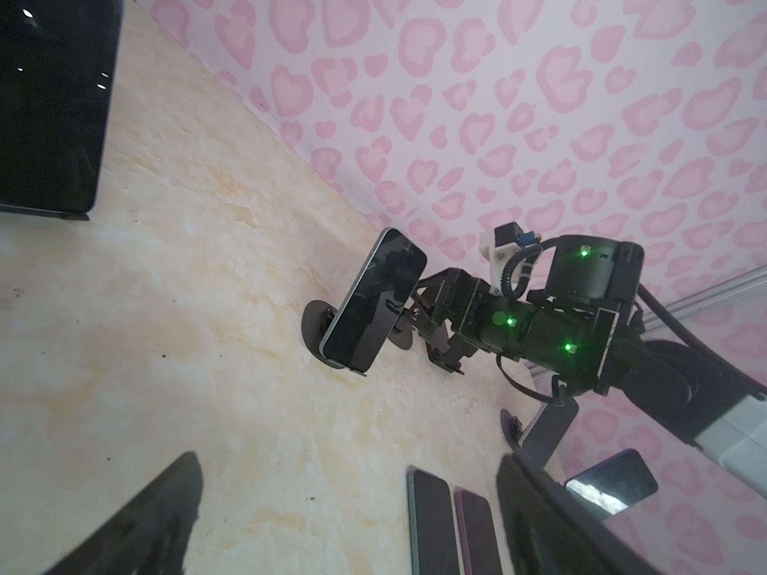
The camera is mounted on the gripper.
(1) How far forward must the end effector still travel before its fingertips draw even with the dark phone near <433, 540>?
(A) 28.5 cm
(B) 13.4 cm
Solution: (B)
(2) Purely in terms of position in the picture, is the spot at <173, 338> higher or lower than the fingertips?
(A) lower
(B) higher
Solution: (B)
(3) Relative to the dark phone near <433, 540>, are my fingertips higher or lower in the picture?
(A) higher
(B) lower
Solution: (A)
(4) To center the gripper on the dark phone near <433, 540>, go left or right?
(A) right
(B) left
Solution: (A)
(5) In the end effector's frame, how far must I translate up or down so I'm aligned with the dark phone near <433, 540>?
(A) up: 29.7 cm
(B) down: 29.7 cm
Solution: (B)
